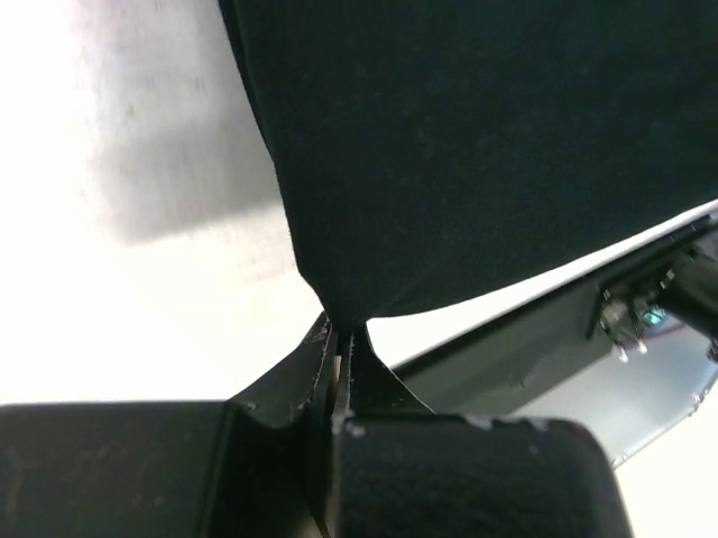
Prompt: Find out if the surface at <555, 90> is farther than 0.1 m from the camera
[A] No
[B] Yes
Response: [B]

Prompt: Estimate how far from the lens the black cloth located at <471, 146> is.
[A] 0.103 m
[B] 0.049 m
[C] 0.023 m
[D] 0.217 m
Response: [D]

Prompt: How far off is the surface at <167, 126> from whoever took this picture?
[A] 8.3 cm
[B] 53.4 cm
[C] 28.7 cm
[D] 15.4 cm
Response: [D]

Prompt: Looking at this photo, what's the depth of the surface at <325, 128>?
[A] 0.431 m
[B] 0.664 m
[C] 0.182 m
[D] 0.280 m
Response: [C]

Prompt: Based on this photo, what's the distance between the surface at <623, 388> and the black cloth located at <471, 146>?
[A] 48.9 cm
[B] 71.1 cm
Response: [A]

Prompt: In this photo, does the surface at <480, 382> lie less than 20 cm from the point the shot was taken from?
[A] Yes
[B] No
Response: [B]

